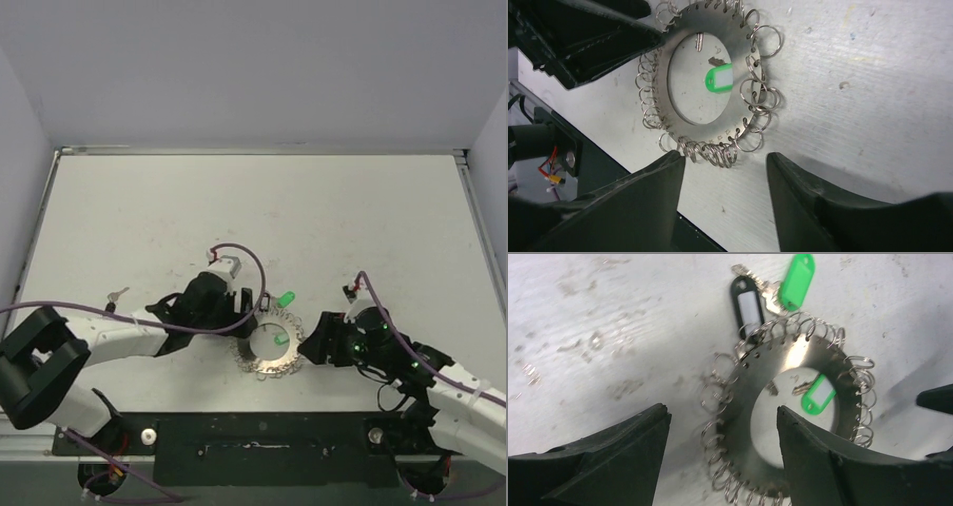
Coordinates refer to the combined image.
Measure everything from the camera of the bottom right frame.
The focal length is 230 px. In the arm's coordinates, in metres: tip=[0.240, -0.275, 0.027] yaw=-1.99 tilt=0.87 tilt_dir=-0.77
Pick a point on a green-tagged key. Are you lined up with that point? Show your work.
Green-tagged key: pixel (797, 275)
Spot straight below the gripper: (713, 404)
Error right in the image ≈ 0.064 m
Error up in the image ≈ 0.097 m
Image right, in the arm's axes = (cos(yaw), sin(yaw)) = (cos(-1.99), sin(-1.99)) = (-0.407, -0.913)
Image up, in the arm's axes = (-sin(yaw), cos(yaw)) = (0.913, -0.407)
Move = error right × image right + error up × image up = 0.064 × (-0.407, -0.913) + 0.097 × (0.913, -0.407) = (0.063, -0.098) m
New position = tip + move = (0.240, -0.275) + (0.063, -0.098) = (0.303, -0.373) m
Length of the move = √(0.063² + (-0.098)²) = 0.117 m
Lined up (within 0.02 m)? 0.117 ≥ 0.02, so no
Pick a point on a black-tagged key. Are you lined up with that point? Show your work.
Black-tagged key: pixel (747, 303)
Spot straight below the gripper: (713, 404)
Error right in the image ≈ 0.023 m
Error up in the image ≈ 0.072 m
Image right, in the arm's axes = (cos(yaw), sin(yaw)) = (cos(-1.99), sin(-1.99)) = (-0.407, -0.913)
Image up, in the arm's axes = (-sin(yaw), cos(yaw)) = (0.913, -0.407)
Move = error right × image right + error up × image up = 0.023 × (-0.407, -0.913) + 0.072 × (0.913, -0.407) = (0.056, -0.050) m
New position = tip + move = (0.240, -0.275) + (0.056, -0.050) = (0.296, -0.325) m
Length of the move = √(0.056² + (-0.050)²) = 0.075 m
Lined up (within 0.02 m)? 0.075 ≥ 0.02, so no
